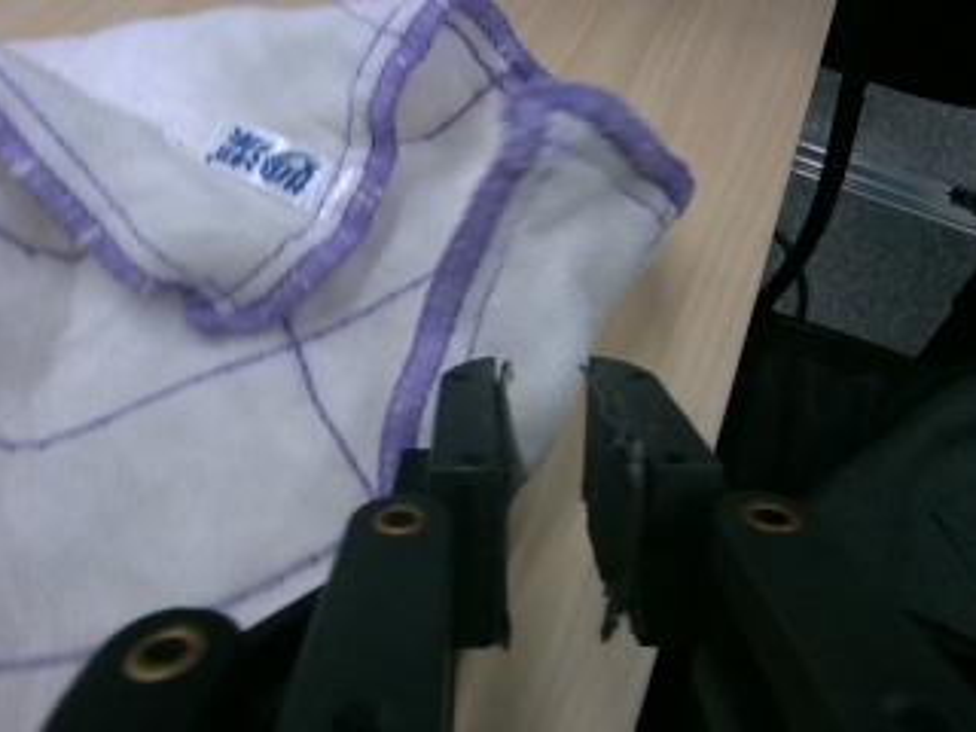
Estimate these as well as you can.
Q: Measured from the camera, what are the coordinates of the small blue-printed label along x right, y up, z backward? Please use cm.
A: [-5.5, 5.0, -15.3]
